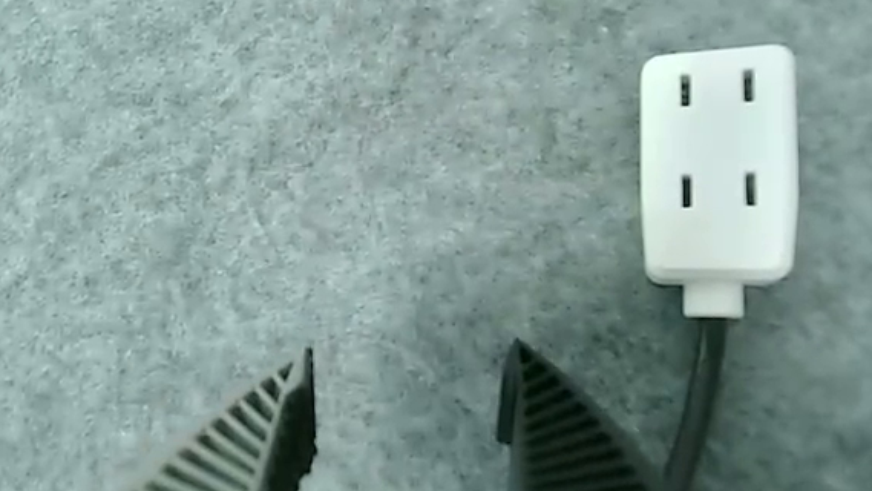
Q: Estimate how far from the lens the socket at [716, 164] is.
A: Approximately 14.3 centimetres.
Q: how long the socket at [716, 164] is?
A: It's about 5.6 centimetres long.
